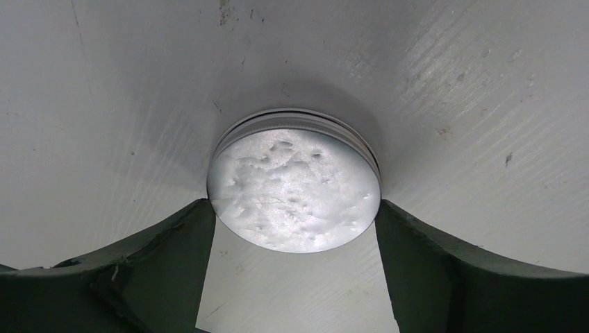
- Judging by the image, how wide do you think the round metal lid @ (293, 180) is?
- about 7.8 cm
